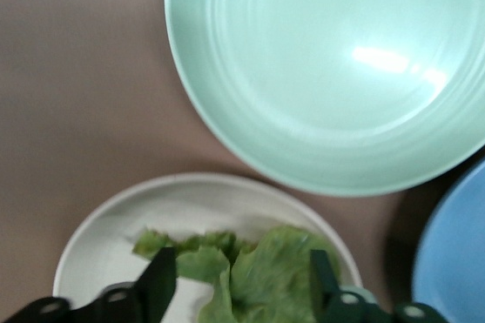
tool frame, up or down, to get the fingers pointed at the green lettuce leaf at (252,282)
down

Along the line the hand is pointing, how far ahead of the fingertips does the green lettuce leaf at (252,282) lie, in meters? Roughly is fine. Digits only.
0.05

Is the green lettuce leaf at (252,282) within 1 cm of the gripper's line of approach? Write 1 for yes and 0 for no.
0

